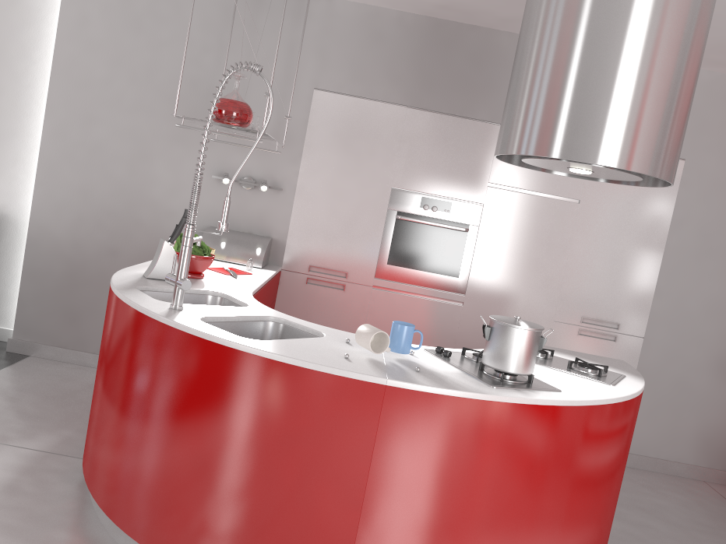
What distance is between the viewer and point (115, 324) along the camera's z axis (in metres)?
2.61

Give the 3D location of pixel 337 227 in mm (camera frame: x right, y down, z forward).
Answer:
(-163, -285, 4433)

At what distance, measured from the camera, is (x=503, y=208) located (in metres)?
4.43

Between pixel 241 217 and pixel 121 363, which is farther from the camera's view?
pixel 241 217

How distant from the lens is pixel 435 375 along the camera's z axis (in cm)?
225

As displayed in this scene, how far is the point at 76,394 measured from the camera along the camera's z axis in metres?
3.96

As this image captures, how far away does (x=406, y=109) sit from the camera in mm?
4360

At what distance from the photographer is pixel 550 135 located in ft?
7.63

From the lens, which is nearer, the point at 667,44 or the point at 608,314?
the point at 667,44

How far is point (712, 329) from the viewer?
14.8 feet

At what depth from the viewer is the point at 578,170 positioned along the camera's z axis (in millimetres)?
2552

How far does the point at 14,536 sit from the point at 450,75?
11.1ft

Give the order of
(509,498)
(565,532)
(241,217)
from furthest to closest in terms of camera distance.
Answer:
(241,217) > (565,532) > (509,498)

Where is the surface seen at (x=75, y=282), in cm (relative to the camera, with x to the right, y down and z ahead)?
(-186, 7, 446)

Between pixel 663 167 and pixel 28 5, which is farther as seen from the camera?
pixel 28 5

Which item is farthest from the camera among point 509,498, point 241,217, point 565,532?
point 241,217

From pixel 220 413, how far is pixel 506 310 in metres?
2.69

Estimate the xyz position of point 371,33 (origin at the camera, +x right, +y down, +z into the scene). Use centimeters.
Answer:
(5, -149, 431)

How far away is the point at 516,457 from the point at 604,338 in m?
2.56

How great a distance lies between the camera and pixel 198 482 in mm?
2240

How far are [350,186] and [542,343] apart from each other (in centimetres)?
230

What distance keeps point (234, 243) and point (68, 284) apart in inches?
46.7

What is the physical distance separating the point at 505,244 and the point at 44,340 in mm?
3069
